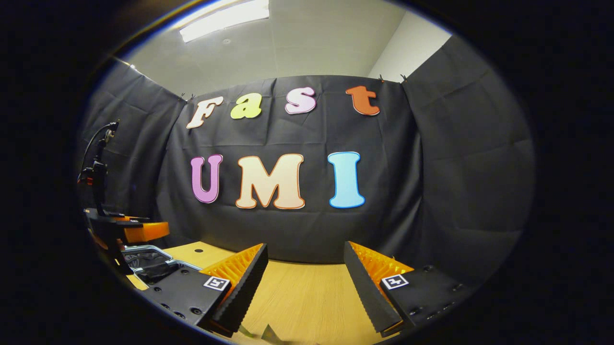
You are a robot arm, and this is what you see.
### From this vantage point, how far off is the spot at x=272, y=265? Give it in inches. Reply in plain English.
Along the camera's viewing axis, the spot at x=272, y=265 is 25.5 in out.

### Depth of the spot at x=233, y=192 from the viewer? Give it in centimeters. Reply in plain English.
In this image, the depth of the spot at x=233, y=192 is roughly 76.7 cm.

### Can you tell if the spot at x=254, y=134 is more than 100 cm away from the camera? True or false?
false

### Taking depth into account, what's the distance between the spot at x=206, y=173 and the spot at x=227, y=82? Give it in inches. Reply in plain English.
Between the spot at x=206, y=173 and the spot at x=227, y=82, the distance is 90.8 in.

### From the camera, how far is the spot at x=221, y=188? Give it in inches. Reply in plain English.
The range from the camera to the spot at x=221, y=188 is 30.4 in.

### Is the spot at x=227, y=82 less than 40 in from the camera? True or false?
false

